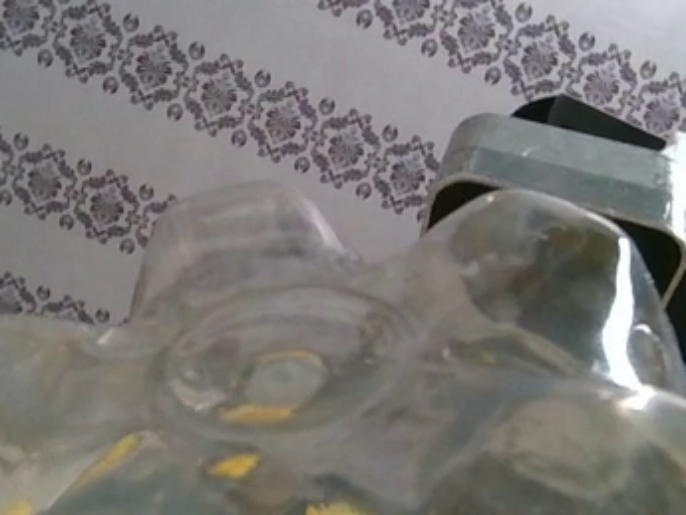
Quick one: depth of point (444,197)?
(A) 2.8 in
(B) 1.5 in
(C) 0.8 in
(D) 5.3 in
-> (D) 5.3 in
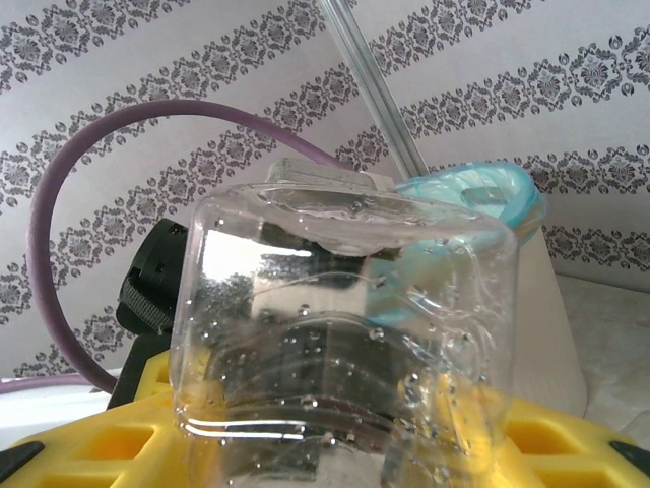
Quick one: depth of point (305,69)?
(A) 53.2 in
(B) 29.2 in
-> (B) 29.2 in
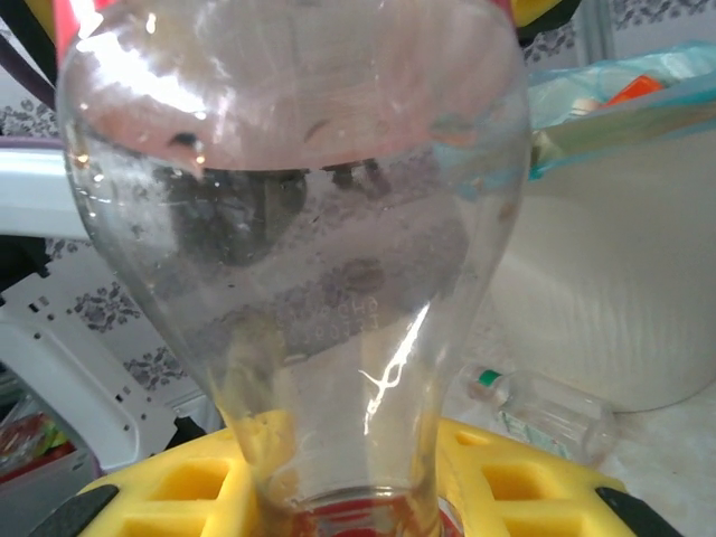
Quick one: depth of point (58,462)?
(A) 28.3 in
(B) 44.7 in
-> (A) 28.3 in
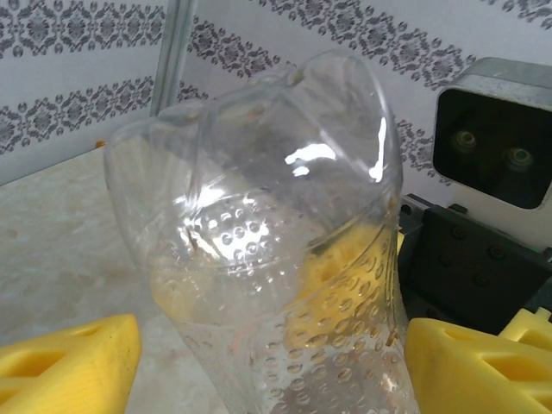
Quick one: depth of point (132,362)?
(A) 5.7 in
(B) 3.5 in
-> (B) 3.5 in
